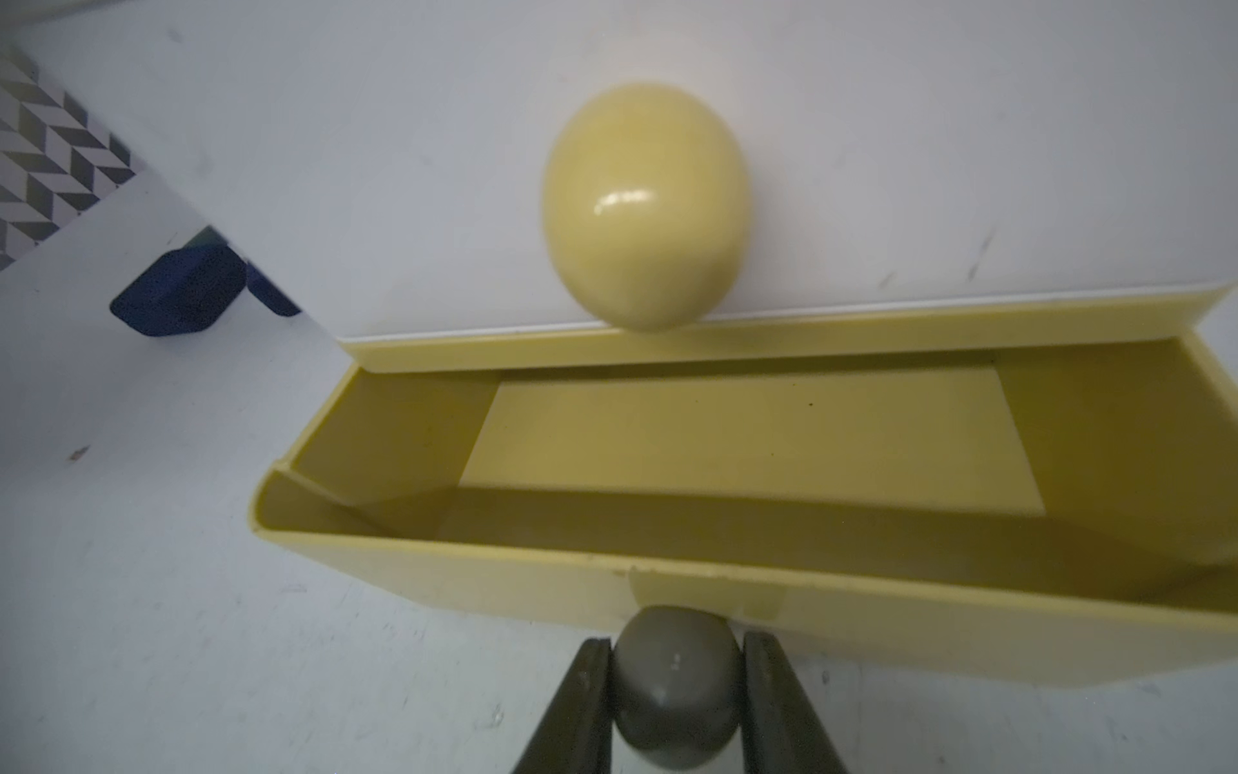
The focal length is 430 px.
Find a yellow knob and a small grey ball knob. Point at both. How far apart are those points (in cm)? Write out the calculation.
Yellow knob: at (647, 202), depth ≈ 5.0 cm
Small grey ball knob: at (677, 662), depth ≈ 8.0 cm
Offset across the image ≈ 6.6 cm
Depth offset = 8.0 - 5.0 = 3.0 cm
Straight-line distance = √(offset across the image² + depth offset²) = √(6.6² + 3.0²) = 7.2 cm
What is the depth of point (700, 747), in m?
0.077
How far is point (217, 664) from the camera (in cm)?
15.2
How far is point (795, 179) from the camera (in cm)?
6.2
